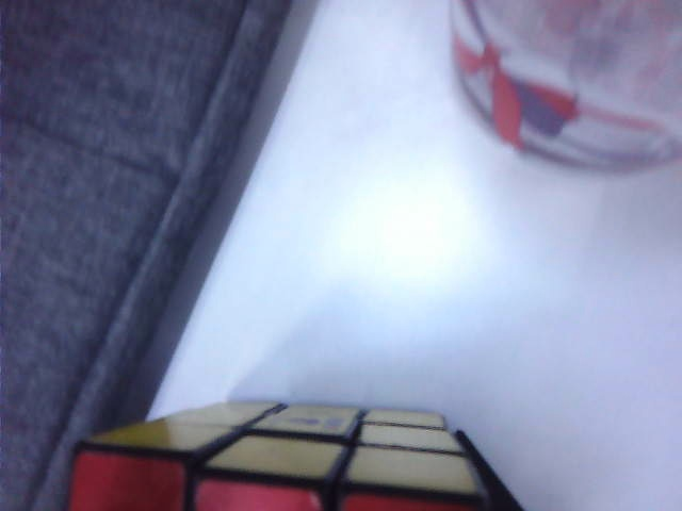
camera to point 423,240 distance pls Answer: Close to 4.9 in.
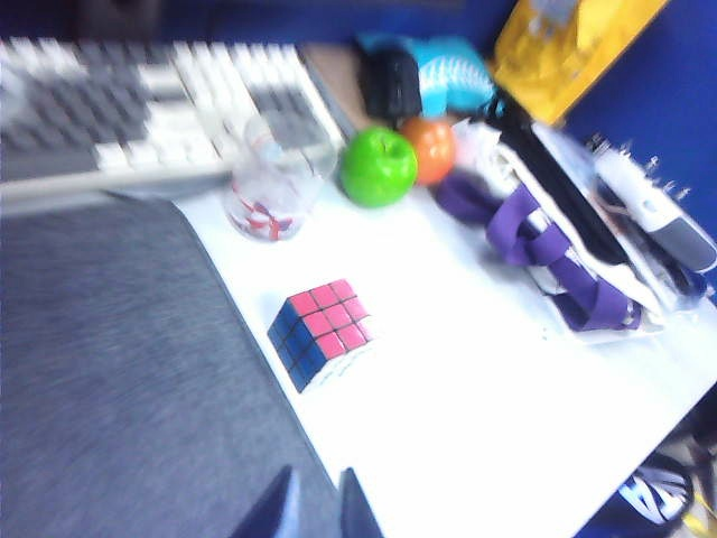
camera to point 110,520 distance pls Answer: Close to 10.7 in.
